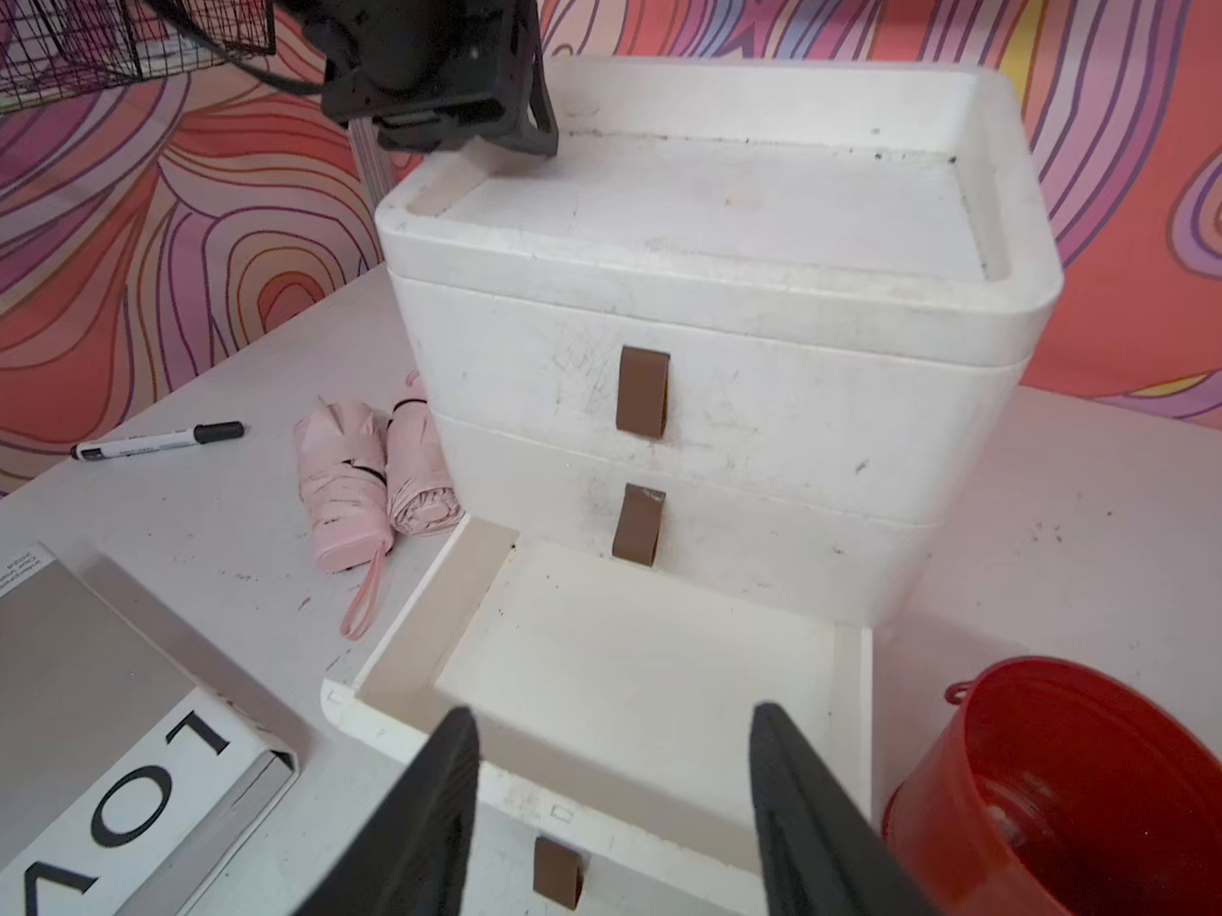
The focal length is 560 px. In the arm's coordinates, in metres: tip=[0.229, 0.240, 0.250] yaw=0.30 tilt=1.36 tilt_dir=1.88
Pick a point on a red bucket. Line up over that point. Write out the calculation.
Red bucket: pixel (1102, 748)
Where the gripper would land: below the picture
Offset right in the picture ≈ 0.202 m
Offset up in the picture ≈ 0.063 m
Picture right, in the arm's axes = (cos(yaw), sin(yaw)) = (cos(0.30), sin(0.30)) = (0.955, 0.296)
Picture up, in the arm's axes = (-sin(yaw), cos(yaw)) = (-0.296, 0.955)
Move = offset right * picture right + offset up * picture up = 0.202 * (0.955, 0.296) + 0.063 * (-0.296, 0.955) = (0.174, 0.120) m
Goal = tip + move = (0.229, 0.240) + (0.174, 0.120) = (0.403, 0.360) m
Length of the move = sqrt(0.174^2 + 0.120^2) = 0.211 m
Lined up before the move (within 0.02 m)? 0.211 >= 0.02, so no
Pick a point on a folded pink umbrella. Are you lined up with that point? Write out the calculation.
Folded pink umbrella: pixel (352, 488)
Where the gripper would land: below the picture
Offset right in the picture ≈ -0.215 m
Offset up in the picture ≈ 0.260 m
Picture right, in the arm's axes = (cos(yaw), sin(yaw)) = (cos(0.30), sin(0.30)) = (0.955, 0.296)
Picture up, in the arm's axes = (-sin(yaw), cos(yaw)) = (-0.296, 0.955)
Move = offset right * picture right + offset up * picture up = -0.215 * (0.955, 0.296) + 0.260 * (-0.296, 0.955) = (-0.282, 0.185) m
Goal = tip + move = (0.229, 0.240) + (-0.282, 0.185) = (-0.053, 0.425) m
Length of the move = sqrt((-0.282)^2 + 0.185^2) = 0.337 m
Lined up (within 0.02 m)? 0.337 >= 0.02, so no
